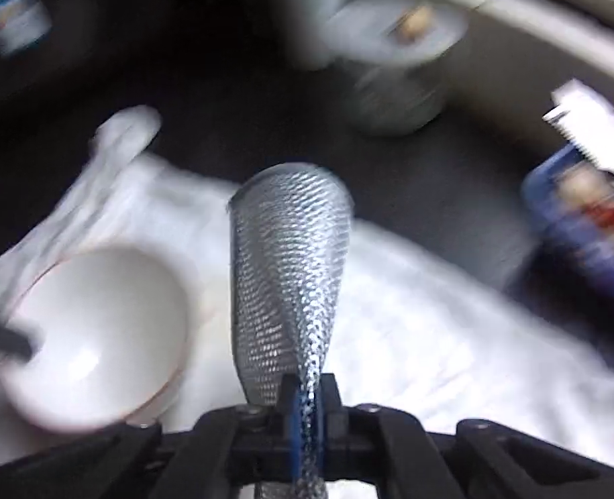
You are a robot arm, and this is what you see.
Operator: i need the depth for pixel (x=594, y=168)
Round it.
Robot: 29cm
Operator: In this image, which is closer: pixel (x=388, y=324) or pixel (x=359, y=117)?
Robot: pixel (x=388, y=324)
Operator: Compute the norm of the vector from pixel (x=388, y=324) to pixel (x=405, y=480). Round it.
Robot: 23cm
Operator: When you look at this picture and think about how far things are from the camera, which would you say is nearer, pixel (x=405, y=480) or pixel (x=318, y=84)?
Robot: pixel (x=405, y=480)
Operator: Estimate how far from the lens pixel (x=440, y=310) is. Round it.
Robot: 29cm
